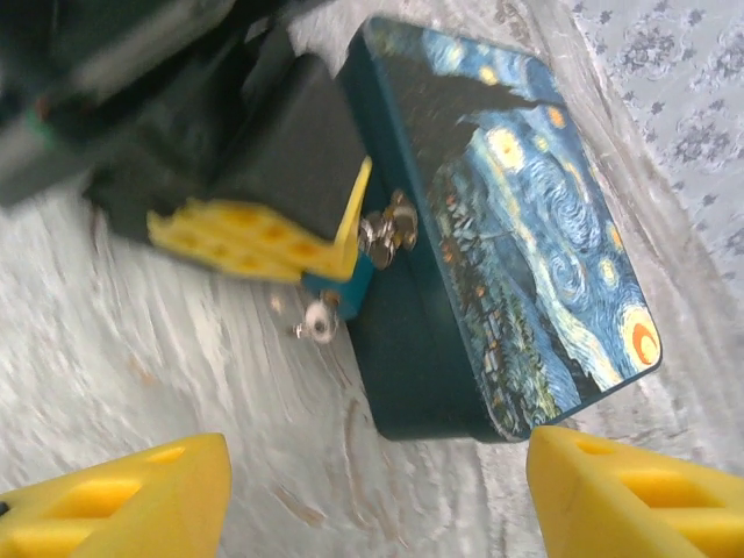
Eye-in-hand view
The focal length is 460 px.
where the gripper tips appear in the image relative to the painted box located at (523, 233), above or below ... below
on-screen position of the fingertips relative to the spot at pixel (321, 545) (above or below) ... above
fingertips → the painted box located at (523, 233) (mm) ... 123
